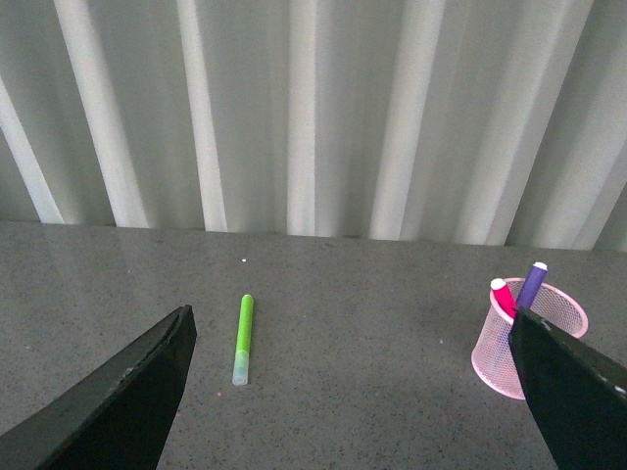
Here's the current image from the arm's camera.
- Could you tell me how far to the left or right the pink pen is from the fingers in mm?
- Right: 188 millimetres.
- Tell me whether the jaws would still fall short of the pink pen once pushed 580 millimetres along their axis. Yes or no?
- No.
